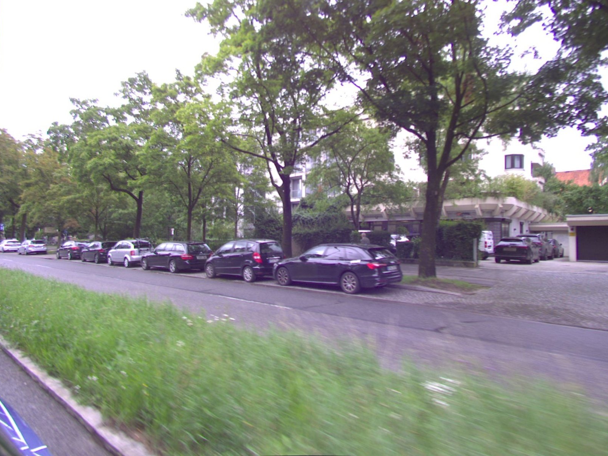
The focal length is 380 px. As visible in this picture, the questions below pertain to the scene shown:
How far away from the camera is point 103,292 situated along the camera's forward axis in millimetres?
10844

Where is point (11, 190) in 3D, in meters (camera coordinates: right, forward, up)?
(-36.92, 48.36, 4.65)

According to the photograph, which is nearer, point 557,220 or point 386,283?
point 386,283

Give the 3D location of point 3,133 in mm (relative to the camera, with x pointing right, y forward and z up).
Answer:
(-38347, 48954, 11769)

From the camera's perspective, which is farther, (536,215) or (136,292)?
(536,215)

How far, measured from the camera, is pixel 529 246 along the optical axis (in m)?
19.7

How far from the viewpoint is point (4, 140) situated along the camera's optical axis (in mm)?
49324

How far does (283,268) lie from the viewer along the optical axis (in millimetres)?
12952

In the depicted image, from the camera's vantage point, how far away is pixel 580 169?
75729 millimetres

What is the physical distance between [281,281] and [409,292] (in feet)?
14.1

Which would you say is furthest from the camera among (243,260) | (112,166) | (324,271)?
(112,166)

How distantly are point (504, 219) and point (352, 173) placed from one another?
516 inches

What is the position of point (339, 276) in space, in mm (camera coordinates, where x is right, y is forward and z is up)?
(1095, 11502, -1434)

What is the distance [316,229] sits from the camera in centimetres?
2501

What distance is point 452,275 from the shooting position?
15004 mm

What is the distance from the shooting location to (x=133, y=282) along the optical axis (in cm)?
1382

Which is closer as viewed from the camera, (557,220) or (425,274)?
(425,274)

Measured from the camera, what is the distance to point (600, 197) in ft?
129

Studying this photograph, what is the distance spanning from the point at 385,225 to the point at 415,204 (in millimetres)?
3719

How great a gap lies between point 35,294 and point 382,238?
17.3 metres

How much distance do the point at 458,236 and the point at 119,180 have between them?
24.2 metres

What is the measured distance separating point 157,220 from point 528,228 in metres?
39.9

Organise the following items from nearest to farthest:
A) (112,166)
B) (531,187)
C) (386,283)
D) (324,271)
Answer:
(386,283)
(324,271)
(112,166)
(531,187)
